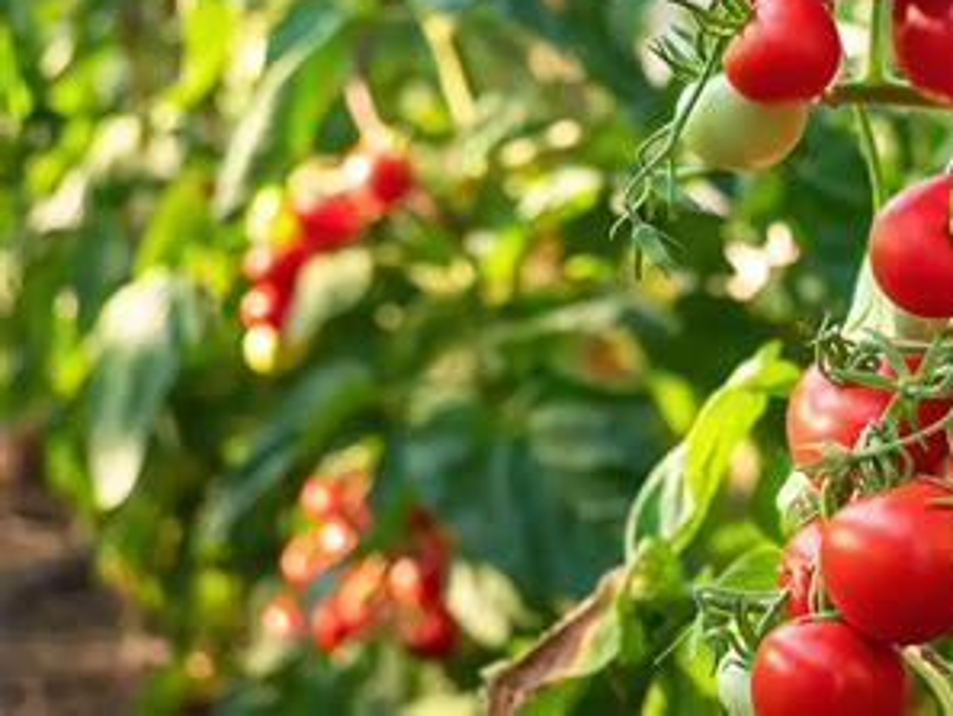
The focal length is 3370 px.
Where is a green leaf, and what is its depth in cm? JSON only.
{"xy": [133, 377], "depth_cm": 192.1}
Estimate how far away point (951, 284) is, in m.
0.830
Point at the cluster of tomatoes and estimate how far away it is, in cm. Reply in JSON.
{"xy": [309, 239], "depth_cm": 186.5}
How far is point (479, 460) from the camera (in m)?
1.684
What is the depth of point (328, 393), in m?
1.827
